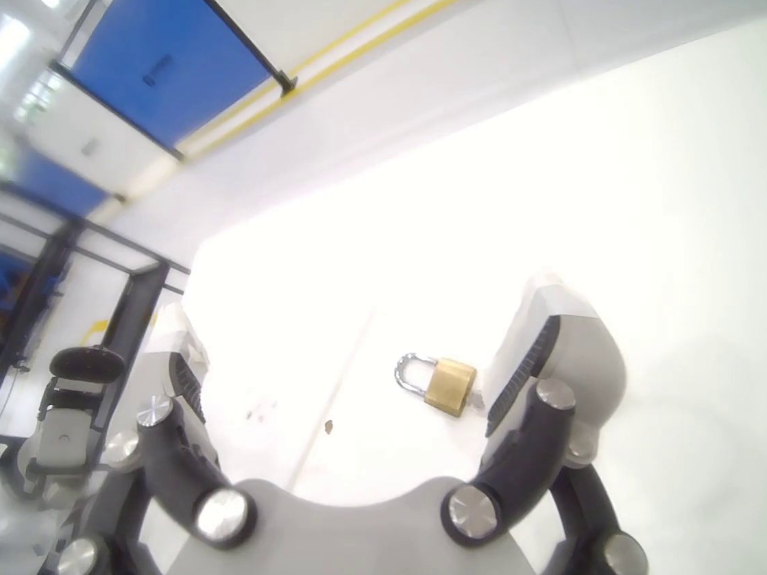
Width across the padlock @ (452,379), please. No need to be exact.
4 centimeters.
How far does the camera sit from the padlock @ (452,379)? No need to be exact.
29 centimeters.
